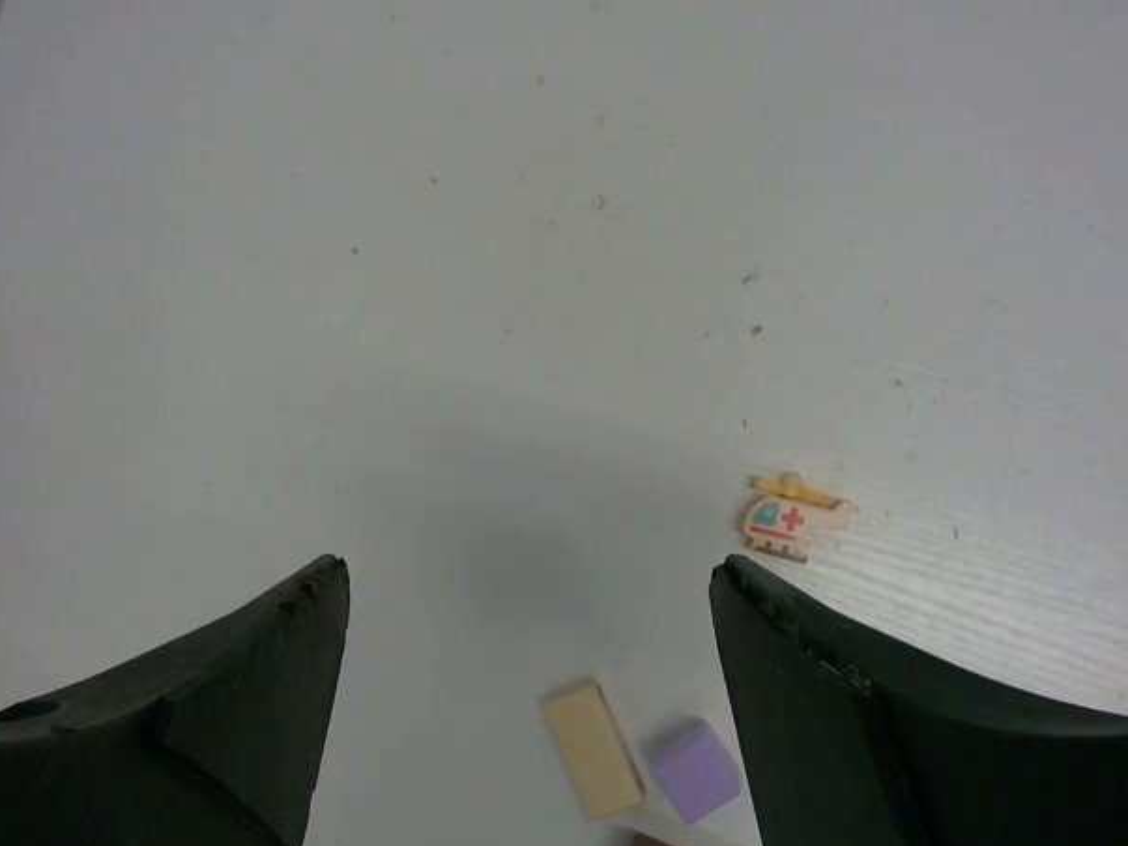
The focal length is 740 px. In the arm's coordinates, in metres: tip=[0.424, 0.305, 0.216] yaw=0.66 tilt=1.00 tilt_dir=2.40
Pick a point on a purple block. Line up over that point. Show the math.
Purple block: at (693, 766)
Going straight down, the gripper lands at: (651, 562)
Error right in the picture ≈ 0.019 m
Error up in the picture ≈ -0.090 m
Picture right, in the arm's axes = (cos(yaw), sin(yaw)) = (cos(0.66), sin(0.66)) = (0.790, 0.613)
Picture up, in the arm's axes = (-sin(yaw), cos(yaw)) = (-0.613, 0.790)
Move = error right × picture right + error up × picture up = 0.019 × (0.790, 0.613) + (-0.090) × (-0.613, 0.790) = (0.070, -0.059) m
Goal = tip + move = (0.424, 0.305) + (0.070, -0.059) = (0.494, 0.246) m
Length of the move = √(0.070² + (-0.059)²) = 0.092 m
Lined up before moving (within 0.02 m)? 0.092 ≥ 0.02, so no
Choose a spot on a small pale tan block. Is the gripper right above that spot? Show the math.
Small pale tan block: at (597, 758)
Going straight down, the gripper lands at: (651, 562)
Error right in the picture ≈ -0.028 m
Error up in the picture ≈ -0.093 m
Picture right, in the arm's axes = (cos(yaw), sin(yaw)) = (cos(0.66), sin(0.66)) = (0.790, 0.613)
Picture up, in the arm's axes = (-sin(yaw), cos(yaw)) = (-0.613, 0.790)
Move = error right × picture right + error up × picture up = -0.028 × (0.790, 0.613) + (-0.093) × (-0.613, 0.790) = (0.035, -0.091) m
Goal = tip + move = (0.424, 0.305) + (0.035, -0.091) = (0.459, 0.214) m
Length of the move = √(0.035² + (-0.091)²) = 0.097 m
Lined up (within 0.02 m)? 0.097 ≥ 0.02, so no
